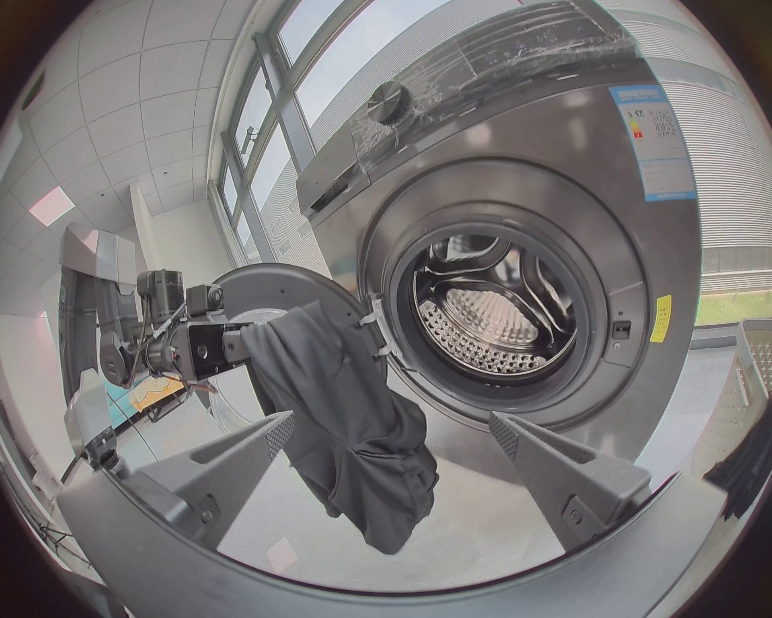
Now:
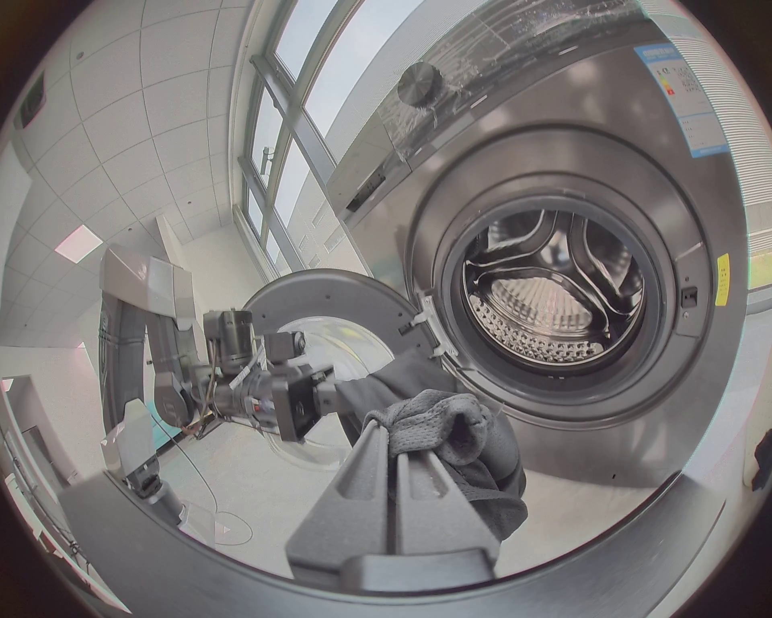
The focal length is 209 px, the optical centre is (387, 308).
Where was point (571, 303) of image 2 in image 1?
[521, 318]
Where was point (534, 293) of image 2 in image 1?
[487, 304]
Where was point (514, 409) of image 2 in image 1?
[450, 409]
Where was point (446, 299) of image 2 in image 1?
[393, 303]
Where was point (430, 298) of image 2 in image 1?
[379, 301]
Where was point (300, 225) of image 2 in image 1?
[274, 209]
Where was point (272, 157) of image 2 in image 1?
[256, 137]
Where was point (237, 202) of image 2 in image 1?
[213, 178]
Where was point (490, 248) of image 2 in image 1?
[449, 258]
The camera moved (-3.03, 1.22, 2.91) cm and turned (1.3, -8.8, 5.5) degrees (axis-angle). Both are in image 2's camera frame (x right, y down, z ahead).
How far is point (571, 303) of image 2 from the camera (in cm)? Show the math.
Same point in image 1: (521, 318)
Lens distortion: too large to triangulate
Depth by eye ≈ 42.1 cm
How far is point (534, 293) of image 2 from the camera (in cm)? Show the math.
Same point in image 1: (487, 304)
Lens distortion: too large to triangulate
Depth by eye ≈ 49.0 cm
